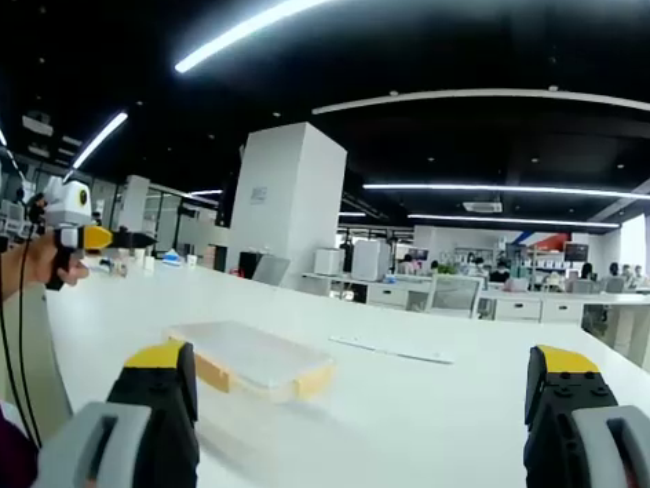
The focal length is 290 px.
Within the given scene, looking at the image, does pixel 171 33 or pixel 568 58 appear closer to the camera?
pixel 568 58

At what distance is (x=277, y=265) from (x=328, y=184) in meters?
1.994

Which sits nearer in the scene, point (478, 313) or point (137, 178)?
point (478, 313)

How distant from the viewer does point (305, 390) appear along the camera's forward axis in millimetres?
260

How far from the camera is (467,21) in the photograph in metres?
1.613

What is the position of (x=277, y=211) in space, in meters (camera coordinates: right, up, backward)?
(-0.581, 0.387, -3.499)

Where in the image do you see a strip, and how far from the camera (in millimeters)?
(397, 353), 602 millimeters

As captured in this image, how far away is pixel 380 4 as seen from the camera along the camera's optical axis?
1.685 m

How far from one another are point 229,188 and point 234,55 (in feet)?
6.910

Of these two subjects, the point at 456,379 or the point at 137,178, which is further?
the point at 137,178

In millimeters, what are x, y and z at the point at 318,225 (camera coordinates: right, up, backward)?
(-81, 241, -3795)

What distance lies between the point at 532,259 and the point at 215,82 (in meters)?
6.173

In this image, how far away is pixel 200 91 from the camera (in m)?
3.111

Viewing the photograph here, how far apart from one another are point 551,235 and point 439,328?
233.12 inches

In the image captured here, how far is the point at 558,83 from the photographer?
184.4 cm

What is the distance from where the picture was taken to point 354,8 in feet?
5.826

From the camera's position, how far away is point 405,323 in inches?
37.75

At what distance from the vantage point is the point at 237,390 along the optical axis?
237 millimetres
